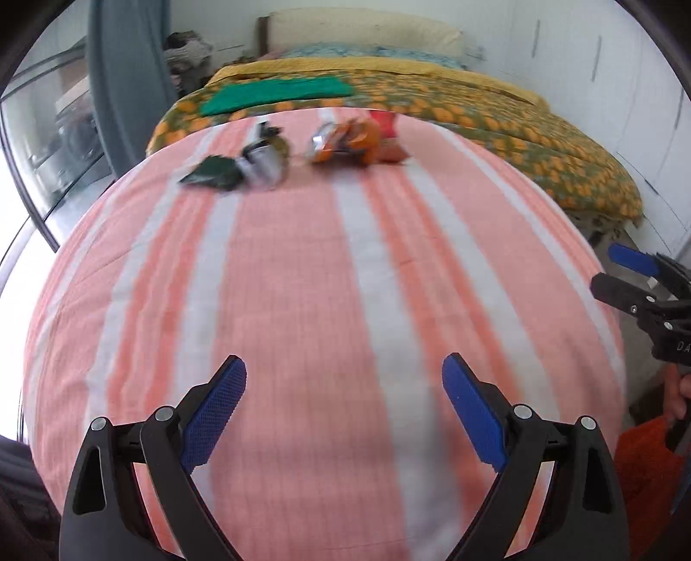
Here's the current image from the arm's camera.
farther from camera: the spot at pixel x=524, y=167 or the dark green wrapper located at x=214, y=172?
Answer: the spot at pixel x=524, y=167
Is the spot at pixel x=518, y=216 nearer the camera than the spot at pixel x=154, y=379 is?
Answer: no
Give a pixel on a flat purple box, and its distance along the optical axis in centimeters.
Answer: not found
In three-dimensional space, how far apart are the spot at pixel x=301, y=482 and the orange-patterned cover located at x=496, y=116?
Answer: 78.0 centimeters
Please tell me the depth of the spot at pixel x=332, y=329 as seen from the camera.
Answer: 14.5 centimeters
